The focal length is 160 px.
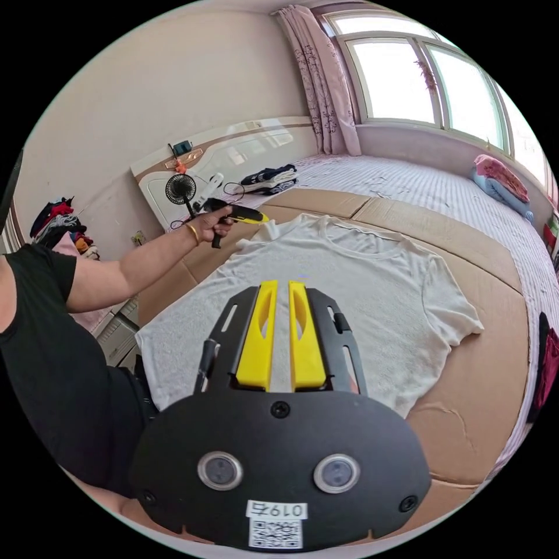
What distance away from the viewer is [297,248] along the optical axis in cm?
44.7

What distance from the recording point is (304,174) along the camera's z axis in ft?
3.75

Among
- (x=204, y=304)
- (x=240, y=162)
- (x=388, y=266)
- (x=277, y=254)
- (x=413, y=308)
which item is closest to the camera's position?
(x=413, y=308)

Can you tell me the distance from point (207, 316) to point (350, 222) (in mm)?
513

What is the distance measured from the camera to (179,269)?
568 millimetres

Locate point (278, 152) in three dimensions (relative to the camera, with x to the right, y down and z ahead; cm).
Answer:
(-0.9, -136.1, 137.6)

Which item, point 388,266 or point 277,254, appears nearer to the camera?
point 388,266

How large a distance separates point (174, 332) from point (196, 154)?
1321 millimetres

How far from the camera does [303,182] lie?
3.283 ft

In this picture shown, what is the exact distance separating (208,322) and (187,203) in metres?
0.88

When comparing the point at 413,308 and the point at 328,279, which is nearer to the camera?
the point at 413,308

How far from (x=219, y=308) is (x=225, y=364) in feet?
1.07

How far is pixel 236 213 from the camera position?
15.54 inches

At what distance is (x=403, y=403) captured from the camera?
0.15 m

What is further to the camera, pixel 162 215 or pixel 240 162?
pixel 240 162

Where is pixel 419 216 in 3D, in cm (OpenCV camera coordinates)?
(50.8, -24.6, 43.2)

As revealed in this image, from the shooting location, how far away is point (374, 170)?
0.98m

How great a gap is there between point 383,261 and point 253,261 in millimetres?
341

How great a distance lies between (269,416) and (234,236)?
653 mm

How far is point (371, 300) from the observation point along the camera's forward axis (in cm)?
28.4

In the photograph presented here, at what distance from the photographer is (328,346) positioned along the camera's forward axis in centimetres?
7.1

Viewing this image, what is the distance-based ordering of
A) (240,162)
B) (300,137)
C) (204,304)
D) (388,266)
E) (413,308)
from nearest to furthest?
(413,308)
(388,266)
(204,304)
(240,162)
(300,137)

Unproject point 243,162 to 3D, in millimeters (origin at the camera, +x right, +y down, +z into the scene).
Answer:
(-318, -1079, 1199)
